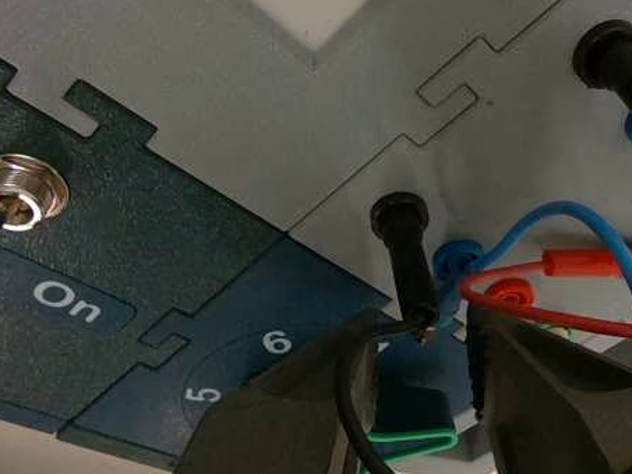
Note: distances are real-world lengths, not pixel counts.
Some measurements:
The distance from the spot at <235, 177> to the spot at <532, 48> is 67 mm.
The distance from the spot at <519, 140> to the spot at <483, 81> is 18 mm.
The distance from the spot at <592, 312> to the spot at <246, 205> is 108 mm.
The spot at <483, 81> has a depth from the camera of 116 mm.
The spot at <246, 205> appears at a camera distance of 136 mm.
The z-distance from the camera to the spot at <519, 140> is 126 mm.
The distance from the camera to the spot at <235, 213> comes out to 138 mm.
